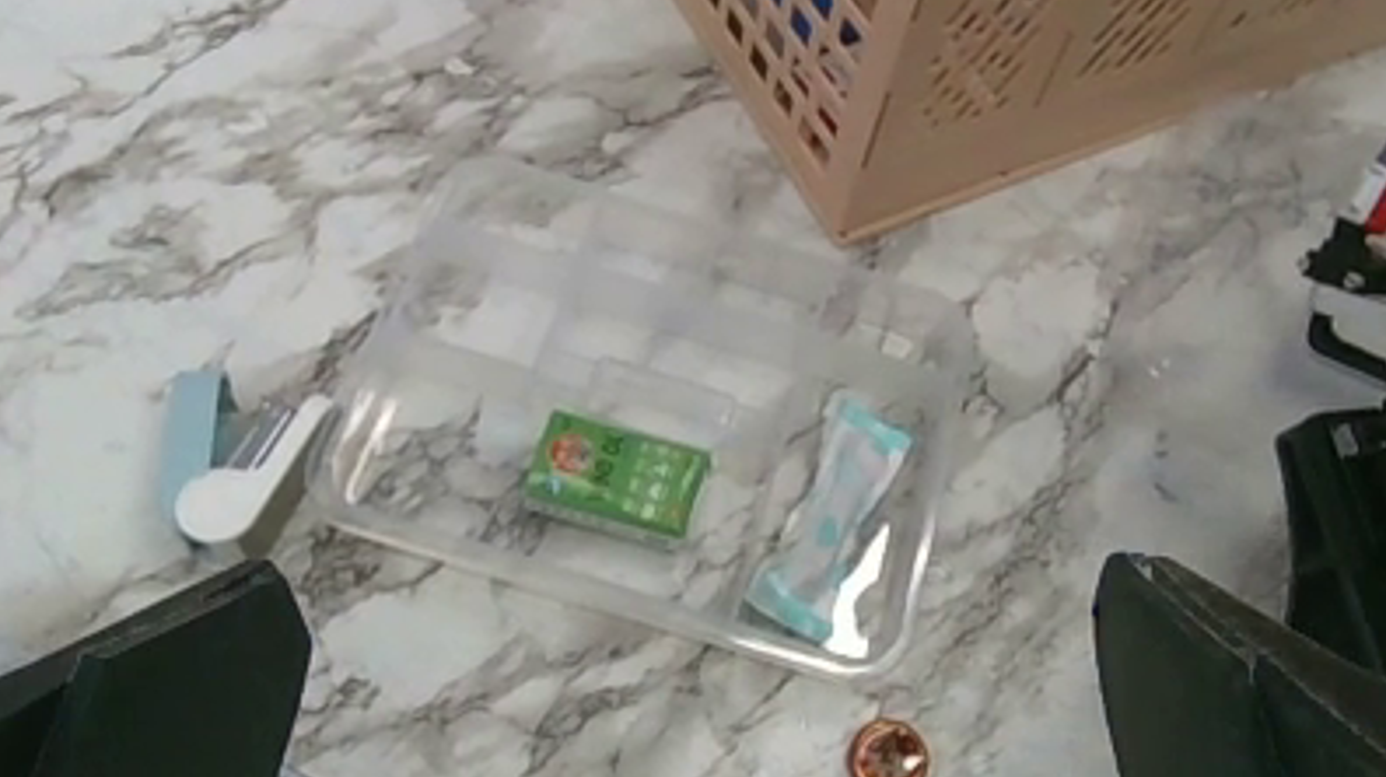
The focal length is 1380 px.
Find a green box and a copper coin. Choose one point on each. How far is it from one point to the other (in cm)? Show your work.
Green box: at (603, 477), depth ≈ 45.9 cm
Copper coin: at (894, 757), depth ≈ 45.0 cm
Offset in the image plane ≈ 13.3 cm
Depth offset = 45.9 − 45.0 = 0.9 cm
Straight-line distance = √(offset in the image plane² + depth offset²) = √(13.3² + 0.9²) = 13.3 cm
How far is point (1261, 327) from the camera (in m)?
0.561
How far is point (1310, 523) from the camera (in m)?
0.405
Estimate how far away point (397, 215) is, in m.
0.523
